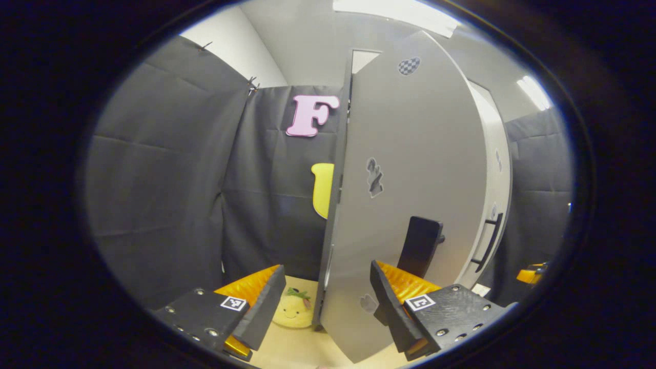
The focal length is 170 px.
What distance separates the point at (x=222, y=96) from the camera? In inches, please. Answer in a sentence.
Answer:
The scene depth at the point at (x=222, y=96) is 28.8in.
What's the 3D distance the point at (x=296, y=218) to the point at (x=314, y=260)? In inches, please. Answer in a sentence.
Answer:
The vector from the point at (x=296, y=218) to the point at (x=314, y=260) has a length of 12.4in.
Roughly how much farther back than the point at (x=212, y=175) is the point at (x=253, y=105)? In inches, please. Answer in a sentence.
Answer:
The point at (x=253, y=105) sits deeper in the scene than the point at (x=212, y=175), by 7.0in.
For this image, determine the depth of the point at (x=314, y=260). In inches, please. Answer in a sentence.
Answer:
Judging by eye, the point at (x=314, y=260) is 34.7in from the camera.
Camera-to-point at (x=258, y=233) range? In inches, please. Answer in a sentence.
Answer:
The depth of the point at (x=258, y=233) is 35.1in.
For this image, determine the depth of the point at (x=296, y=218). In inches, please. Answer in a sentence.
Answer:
Measured from the camera, the point at (x=296, y=218) is 35.2in away.
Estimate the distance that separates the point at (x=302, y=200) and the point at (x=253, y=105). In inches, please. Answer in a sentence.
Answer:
In the real scene, the point at (x=302, y=200) and the point at (x=253, y=105) are separated by 33.3in, point to point.
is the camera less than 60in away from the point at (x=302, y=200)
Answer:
Yes.
